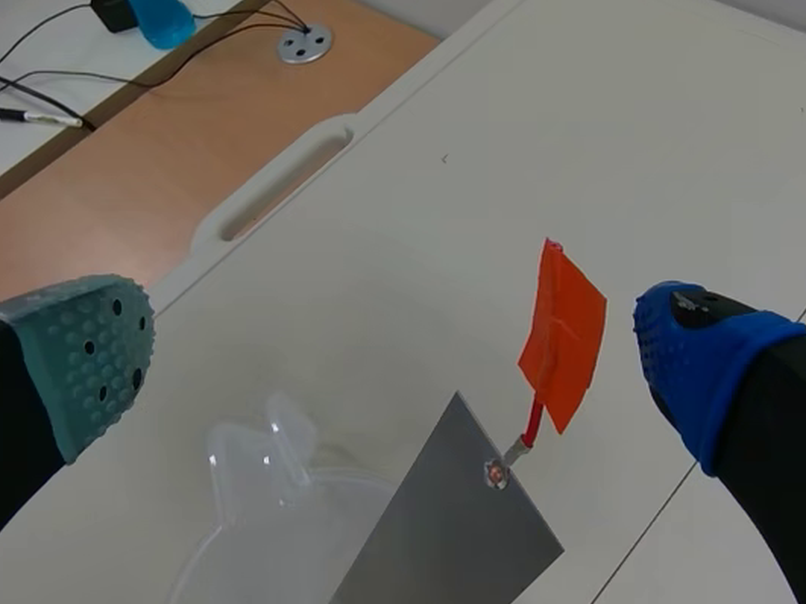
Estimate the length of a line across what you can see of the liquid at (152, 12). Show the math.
True size: about 5.6 cm
Endpoints: (139, 19), (177, 0)
Apparent size = sqrt((177 - 139)^2 + (19 - 0)^2) = 42 px
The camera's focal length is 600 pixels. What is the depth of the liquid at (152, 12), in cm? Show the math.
Distance = focal length * true size / apparent size = 600 * 5.6 / 42 = 80.0 cm
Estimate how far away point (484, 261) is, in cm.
31.8
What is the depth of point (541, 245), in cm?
31.9
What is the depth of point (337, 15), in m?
0.800
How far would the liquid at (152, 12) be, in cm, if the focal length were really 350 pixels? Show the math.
Distance = focal length * true size / apparent size = 350 * 5.6 / 42 = 46.7 cm
